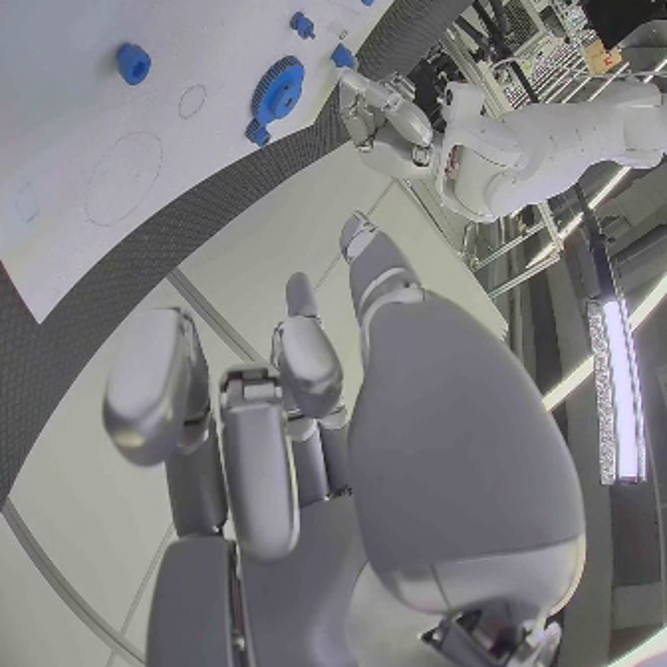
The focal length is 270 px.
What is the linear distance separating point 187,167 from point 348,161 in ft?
4.118

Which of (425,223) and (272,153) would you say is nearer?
(272,153)

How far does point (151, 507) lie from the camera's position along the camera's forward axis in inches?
38.67

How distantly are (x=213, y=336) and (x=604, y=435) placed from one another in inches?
48.52

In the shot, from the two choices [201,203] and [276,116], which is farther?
[201,203]

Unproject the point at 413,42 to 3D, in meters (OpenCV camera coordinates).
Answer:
(0.141, -0.472, 0.403)

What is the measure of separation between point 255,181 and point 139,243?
0.218m

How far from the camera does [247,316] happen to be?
41.80 inches

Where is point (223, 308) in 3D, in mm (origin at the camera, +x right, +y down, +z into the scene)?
(-428, -76, 1006)

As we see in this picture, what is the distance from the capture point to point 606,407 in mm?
402

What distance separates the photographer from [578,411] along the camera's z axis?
169.8cm

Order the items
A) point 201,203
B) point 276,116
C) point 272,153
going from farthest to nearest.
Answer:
1. point 272,153
2. point 201,203
3. point 276,116

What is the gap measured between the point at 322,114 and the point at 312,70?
5.83 inches

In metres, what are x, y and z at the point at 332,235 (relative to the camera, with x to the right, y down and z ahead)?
(-0.010, -0.379, 1.268)

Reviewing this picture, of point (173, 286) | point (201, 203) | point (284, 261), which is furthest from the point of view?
point (284, 261)

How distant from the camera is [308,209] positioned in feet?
3.953

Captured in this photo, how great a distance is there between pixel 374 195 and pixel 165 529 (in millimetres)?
1711

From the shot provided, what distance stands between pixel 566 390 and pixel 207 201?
166.5cm

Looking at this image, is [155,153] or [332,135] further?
[332,135]

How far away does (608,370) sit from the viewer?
418 millimetres

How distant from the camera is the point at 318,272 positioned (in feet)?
4.059

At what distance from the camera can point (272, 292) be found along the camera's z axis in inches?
44.30

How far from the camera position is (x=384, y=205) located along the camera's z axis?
140.8 cm
